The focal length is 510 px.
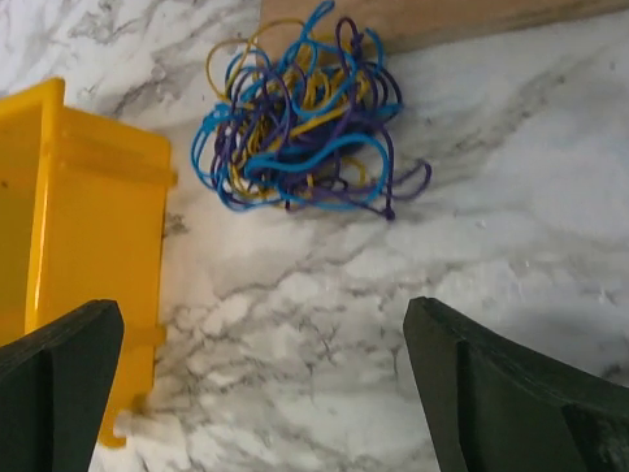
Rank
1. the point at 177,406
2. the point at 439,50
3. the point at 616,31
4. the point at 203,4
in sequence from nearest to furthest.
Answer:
the point at 616,31 → the point at 439,50 → the point at 177,406 → the point at 203,4

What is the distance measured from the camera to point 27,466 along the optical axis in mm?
91

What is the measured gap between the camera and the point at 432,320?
5.07 inches

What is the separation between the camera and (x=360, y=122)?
20.0cm

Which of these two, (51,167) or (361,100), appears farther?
(51,167)

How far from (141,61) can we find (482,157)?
0.235 metres

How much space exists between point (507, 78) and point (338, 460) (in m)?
0.166

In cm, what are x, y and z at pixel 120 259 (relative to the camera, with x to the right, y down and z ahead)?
(-10.2, 1.2, 26.2)

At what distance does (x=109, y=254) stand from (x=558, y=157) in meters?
0.206

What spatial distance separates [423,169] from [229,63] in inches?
5.25

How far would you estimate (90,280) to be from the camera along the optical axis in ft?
0.800

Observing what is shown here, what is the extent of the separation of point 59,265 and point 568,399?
218 mm

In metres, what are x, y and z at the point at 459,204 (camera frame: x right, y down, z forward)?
(0.055, -0.012, 0.198)

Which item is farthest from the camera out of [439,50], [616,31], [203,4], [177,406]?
[203,4]

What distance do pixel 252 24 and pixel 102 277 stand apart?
155 mm

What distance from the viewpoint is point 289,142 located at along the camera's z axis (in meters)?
0.196

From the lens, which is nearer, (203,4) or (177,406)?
(177,406)

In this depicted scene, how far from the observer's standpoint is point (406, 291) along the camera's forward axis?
0.206 m

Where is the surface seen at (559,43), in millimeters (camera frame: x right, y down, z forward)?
(86, -68, 185)

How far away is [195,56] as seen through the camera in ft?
0.969

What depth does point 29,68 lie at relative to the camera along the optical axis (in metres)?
0.415

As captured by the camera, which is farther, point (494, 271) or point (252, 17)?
point (252, 17)

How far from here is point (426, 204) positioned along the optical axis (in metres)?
0.205
